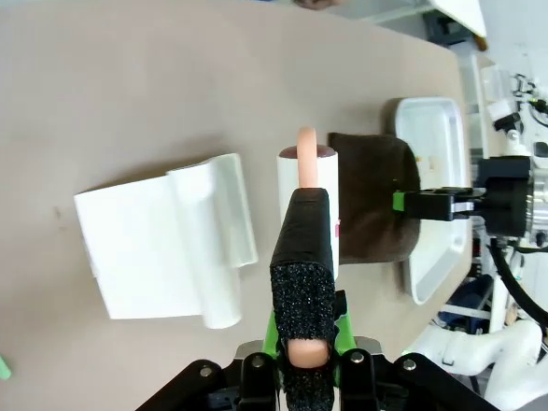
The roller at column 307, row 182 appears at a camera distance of 16.0 cm.
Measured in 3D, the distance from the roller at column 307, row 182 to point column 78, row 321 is 20.9 cm.
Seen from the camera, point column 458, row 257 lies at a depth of 69.4 cm.
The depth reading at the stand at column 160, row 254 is 22.3 cm.
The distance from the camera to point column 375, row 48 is 47.5 cm.
